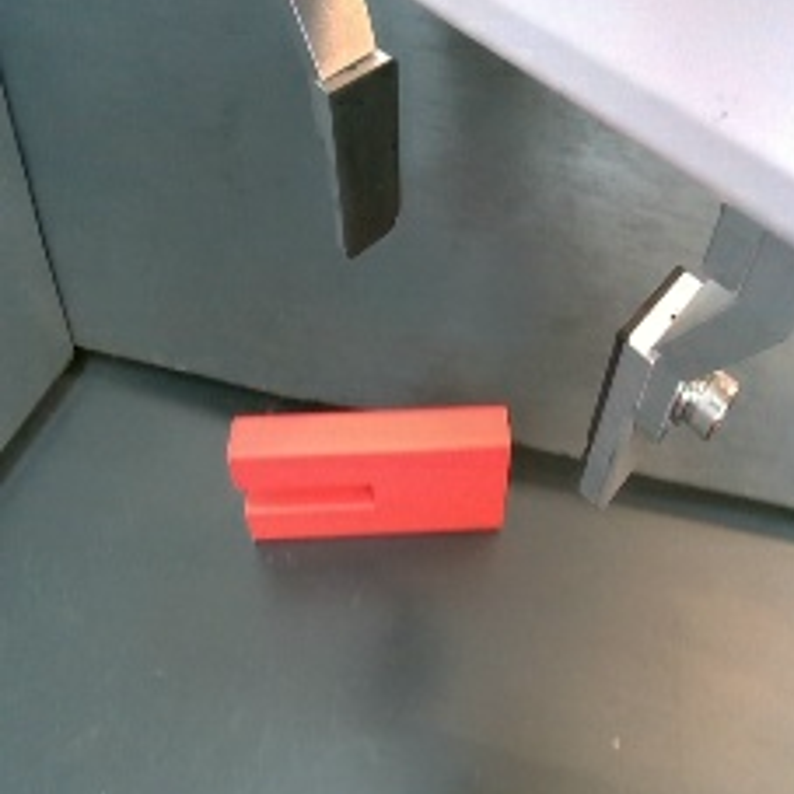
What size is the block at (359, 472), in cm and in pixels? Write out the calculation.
Actual span ≈ 9.9 cm
Opposite edges: (233, 478), (509, 467)
Span in the image = √((509 - 233)² + (478 - 467)²) = 276 px
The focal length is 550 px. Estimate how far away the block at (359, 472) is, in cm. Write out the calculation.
Distance = focal length × actual span / span in the image = 550 × 9.9 / 276 = 19.7 cm
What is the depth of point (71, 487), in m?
0.232
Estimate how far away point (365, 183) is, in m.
0.163
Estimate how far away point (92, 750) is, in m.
0.179
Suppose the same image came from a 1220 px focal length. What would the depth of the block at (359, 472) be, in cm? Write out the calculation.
Distance = focal length × actual span / span in the image = 1220 × 9.9 / 276 = 43.8 cm
